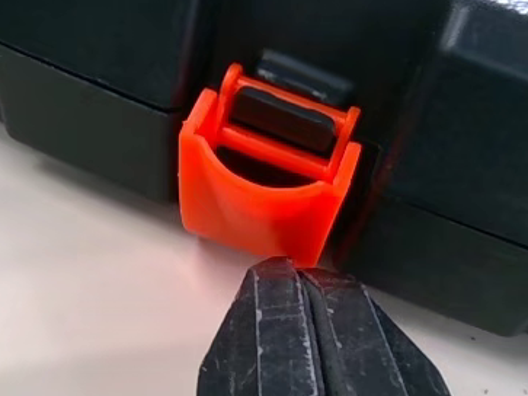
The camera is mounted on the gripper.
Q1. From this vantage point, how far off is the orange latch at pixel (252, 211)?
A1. ~9.5 centimeters

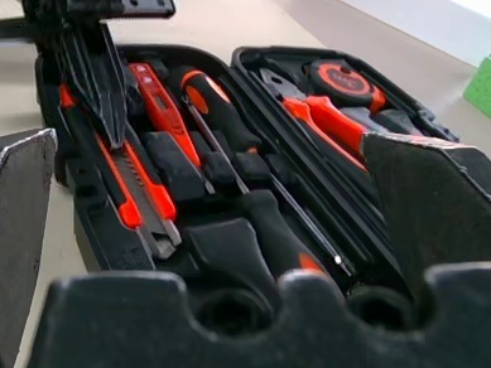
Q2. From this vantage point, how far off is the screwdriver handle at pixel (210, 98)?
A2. ~31.8 centimeters

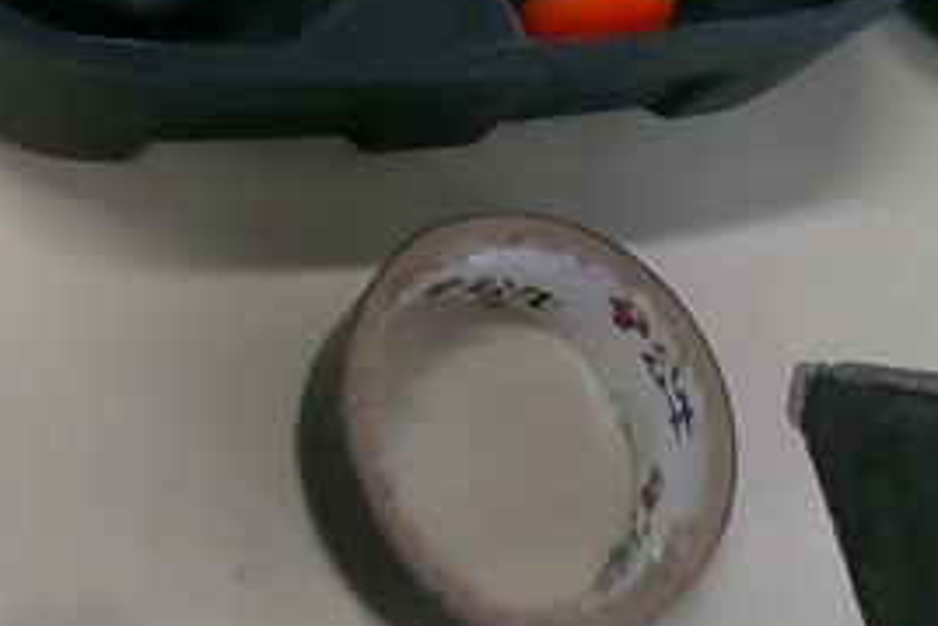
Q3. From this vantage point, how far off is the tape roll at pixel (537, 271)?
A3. ~16.6 centimeters

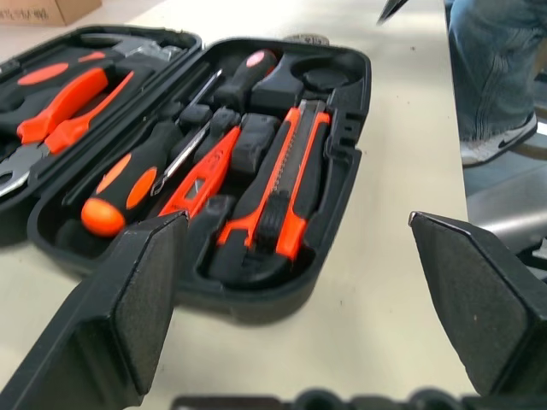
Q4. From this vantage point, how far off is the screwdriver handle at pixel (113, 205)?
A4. ~17.0 centimeters

